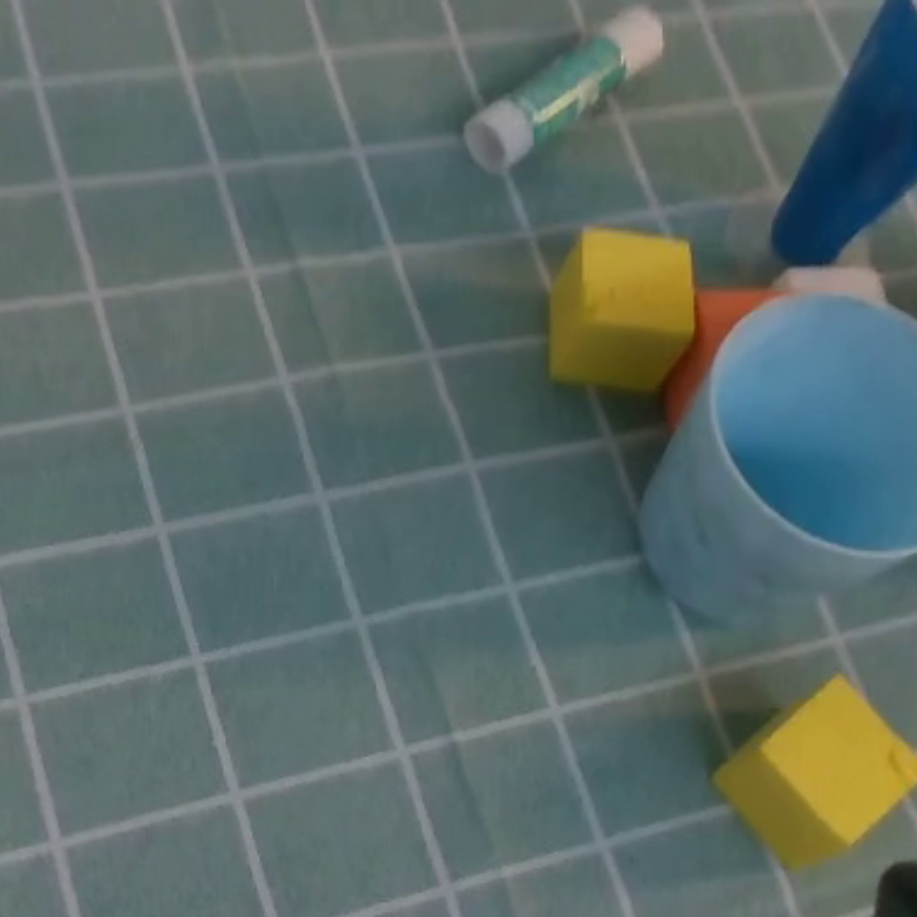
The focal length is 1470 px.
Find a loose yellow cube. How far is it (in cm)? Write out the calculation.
Pixel: (823, 767)
Opposite edges: (755, 834), (881, 721)
Apparent size = √((881 − 755)² + (834 − 721)²) = 169 px
Actual size ≈ 4.8 cm
Depth = focal length × actual size ÷ apparent size = 1470 × 4.8 ÷ 169 = 41.8 cm
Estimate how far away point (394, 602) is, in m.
0.42
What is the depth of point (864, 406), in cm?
40.9
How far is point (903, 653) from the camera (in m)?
0.46
